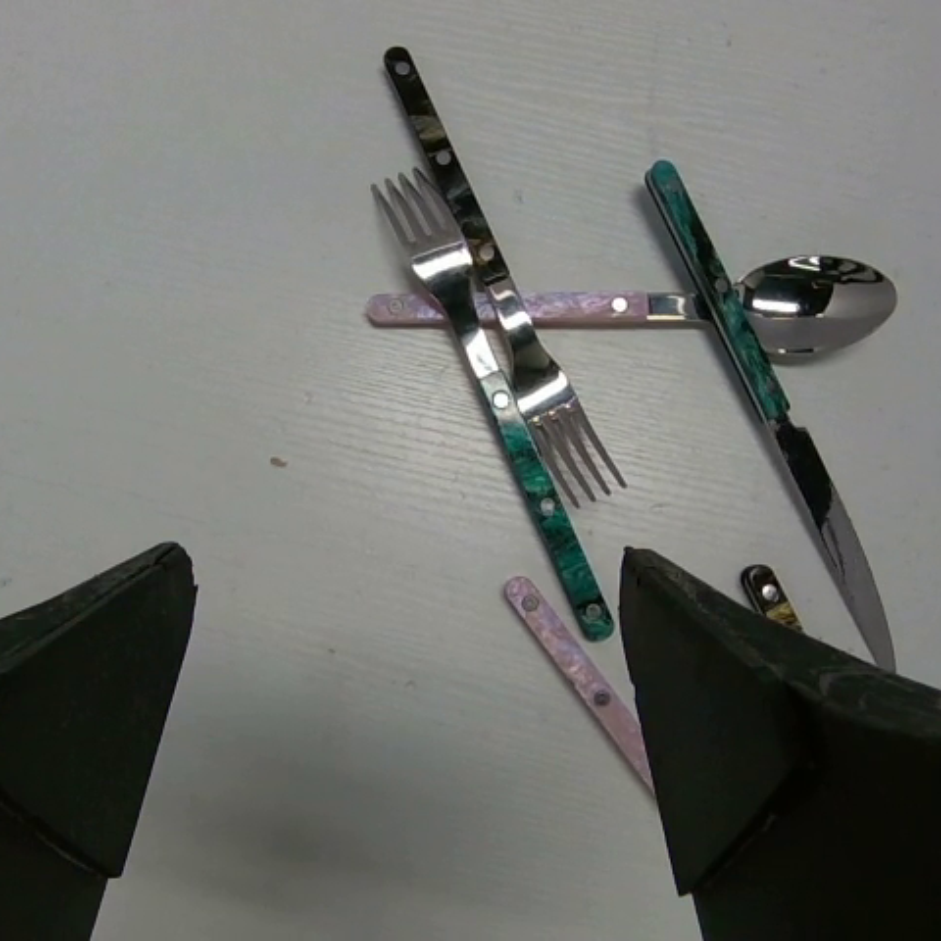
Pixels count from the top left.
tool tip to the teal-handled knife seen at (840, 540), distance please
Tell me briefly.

The teal-handled knife is 9.2 inches away.

